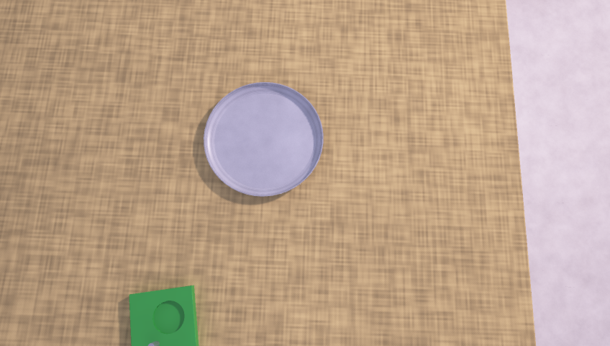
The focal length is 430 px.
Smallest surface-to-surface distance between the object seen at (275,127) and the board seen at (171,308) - 4.3 inches
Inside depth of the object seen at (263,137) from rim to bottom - 0.3 inches
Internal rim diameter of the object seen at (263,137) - 5.2 inches
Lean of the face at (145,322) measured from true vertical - 90°
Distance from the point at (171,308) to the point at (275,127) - 8.8 inches
